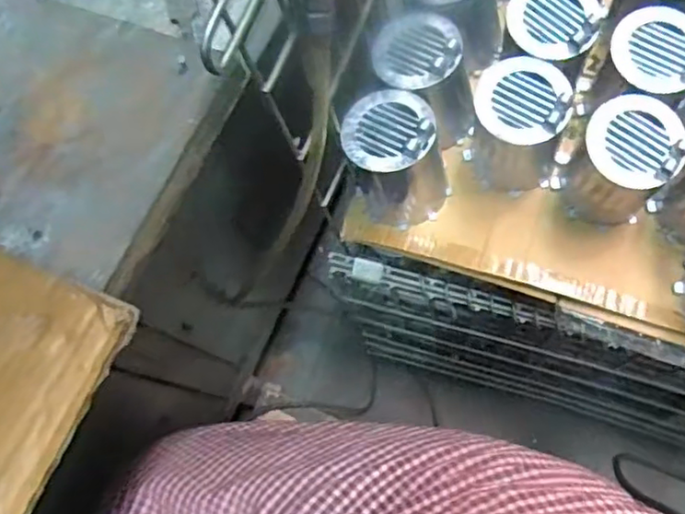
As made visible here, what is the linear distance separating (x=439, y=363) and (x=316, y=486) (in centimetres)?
56.8

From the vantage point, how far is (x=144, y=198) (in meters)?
0.402

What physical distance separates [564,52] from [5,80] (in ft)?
1.454

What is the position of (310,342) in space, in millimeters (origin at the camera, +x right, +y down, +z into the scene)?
(-52, 153, 1129)

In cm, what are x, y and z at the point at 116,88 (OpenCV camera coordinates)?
(-14.5, -11.0, 43.6)

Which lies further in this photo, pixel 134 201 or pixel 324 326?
pixel 324 326

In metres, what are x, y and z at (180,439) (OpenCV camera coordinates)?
(-0.138, 0.160, 0.570)

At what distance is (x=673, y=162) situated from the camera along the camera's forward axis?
1.623 ft

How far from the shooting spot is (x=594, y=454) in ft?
3.351

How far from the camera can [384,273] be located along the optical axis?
68.2cm

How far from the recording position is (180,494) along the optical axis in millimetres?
511

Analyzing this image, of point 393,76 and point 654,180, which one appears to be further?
point 393,76

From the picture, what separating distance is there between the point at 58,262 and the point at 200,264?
35.0 cm

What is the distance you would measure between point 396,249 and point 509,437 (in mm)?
592

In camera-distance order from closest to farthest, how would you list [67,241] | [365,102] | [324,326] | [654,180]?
[67,241] < [654,180] < [365,102] < [324,326]

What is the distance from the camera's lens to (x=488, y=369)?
95.5 cm

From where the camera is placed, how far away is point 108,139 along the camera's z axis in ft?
1.387

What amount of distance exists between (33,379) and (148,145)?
152 mm

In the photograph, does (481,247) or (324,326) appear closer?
(481,247)

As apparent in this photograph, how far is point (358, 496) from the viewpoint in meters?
0.422

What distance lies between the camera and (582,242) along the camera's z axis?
607 millimetres

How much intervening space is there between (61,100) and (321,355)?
29.19 inches

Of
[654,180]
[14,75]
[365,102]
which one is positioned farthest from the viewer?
[365,102]
